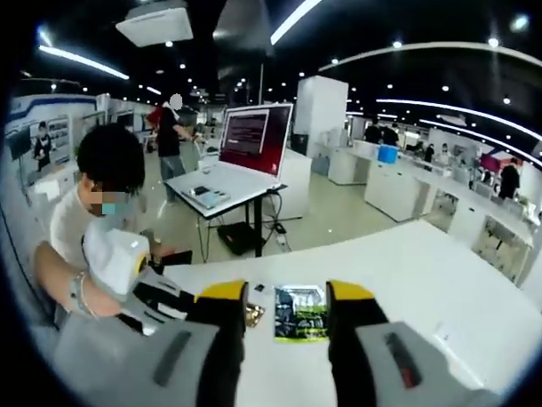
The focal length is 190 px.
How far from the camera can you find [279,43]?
2.763 metres

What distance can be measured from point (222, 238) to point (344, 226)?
146.5 centimetres

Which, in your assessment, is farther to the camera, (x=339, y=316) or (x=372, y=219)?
(x=372, y=219)

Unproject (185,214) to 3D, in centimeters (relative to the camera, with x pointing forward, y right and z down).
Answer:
(227.6, -113.4, 15.0)

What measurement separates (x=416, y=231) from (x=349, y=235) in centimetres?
139.8

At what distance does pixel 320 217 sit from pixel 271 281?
6.772ft

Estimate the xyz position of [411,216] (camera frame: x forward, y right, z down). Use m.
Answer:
(2.217, 2.107, 0.210)

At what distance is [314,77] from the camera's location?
358.7 centimetres

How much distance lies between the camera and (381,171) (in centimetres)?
247.0

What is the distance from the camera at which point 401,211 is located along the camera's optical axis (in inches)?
86.64

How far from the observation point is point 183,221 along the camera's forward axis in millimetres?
2123

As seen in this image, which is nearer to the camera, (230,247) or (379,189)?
(230,247)

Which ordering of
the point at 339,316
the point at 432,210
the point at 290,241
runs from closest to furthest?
the point at 339,316
the point at 290,241
the point at 432,210

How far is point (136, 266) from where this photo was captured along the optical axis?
15.0 cm

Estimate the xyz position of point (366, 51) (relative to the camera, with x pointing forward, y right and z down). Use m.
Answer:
(2.125, 1.624, -2.673)

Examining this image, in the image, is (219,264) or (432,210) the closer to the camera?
(219,264)

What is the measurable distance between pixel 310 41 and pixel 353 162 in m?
2.639

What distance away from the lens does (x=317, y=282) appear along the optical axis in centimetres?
44.5

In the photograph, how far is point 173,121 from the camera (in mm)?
1943

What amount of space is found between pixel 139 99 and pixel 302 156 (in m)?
5.391

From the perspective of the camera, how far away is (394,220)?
91.70 inches

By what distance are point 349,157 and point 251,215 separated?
239.0 centimetres

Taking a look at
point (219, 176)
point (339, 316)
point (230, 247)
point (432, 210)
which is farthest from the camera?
point (432, 210)
